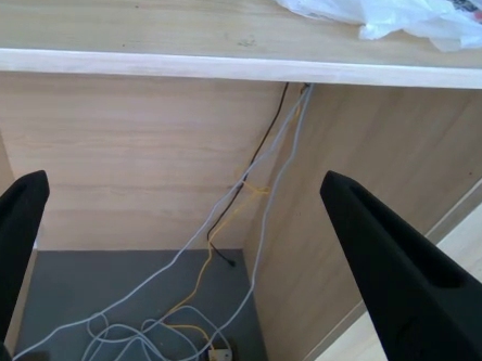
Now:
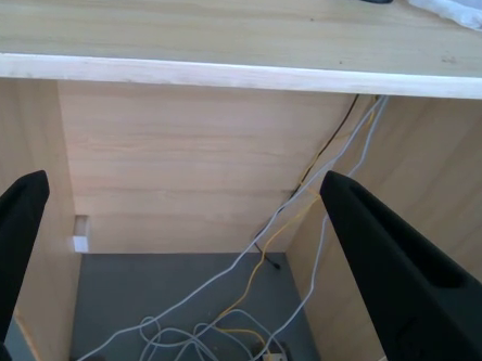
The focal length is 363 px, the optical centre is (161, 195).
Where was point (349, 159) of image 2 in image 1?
[281, 153]
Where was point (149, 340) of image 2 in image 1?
[95, 336]
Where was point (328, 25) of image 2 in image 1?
[133, 7]
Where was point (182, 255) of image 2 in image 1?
[137, 252]
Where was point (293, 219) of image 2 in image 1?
[243, 215]
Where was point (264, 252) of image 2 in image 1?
[219, 248]
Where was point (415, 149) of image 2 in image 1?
[332, 140]
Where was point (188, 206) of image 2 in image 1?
[134, 202]
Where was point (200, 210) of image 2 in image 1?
[147, 206]
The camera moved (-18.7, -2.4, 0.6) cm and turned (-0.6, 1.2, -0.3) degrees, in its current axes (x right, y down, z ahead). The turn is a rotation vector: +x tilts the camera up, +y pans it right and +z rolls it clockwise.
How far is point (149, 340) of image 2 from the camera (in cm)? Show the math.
In image 1: (95, 336)
Lens distortion: small
With the camera's turn undone = (95, 336) rotated by (0.6, -1.2, 0.3) degrees = (87, 332)
Shift in x = 87 - 149 = -62 px
Pixels from centre = 87 - 161 = -74 px
Depth = (focal length * move right - pixels from centre * move ahead) / shift = (363 * (-18.7) - (-74) * 0.6) / (-62) = (-6788.1 - (-44.4)) / (-62) = -6743.7 / (-62) = 108.8 cm
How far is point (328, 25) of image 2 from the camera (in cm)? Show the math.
In image 1: (133, 7)
Lens distortion: small
With the camera's turn undone = (133, 7) rotated by (0.6, -1.2, 0.3) degrees = (126, 2)
Shift in x = 126 - 328 = -202 px
Pixels from centre = 126 - 161 = -35 px
Depth = (focal length * move right - pixels from centre * move ahead) / shift = (363 * (-18.7) - (-35) * 0.6) / (-202) = (-6788.1 - (-21)) / (-202) = -6767.1 / (-202) = 33.5 cm
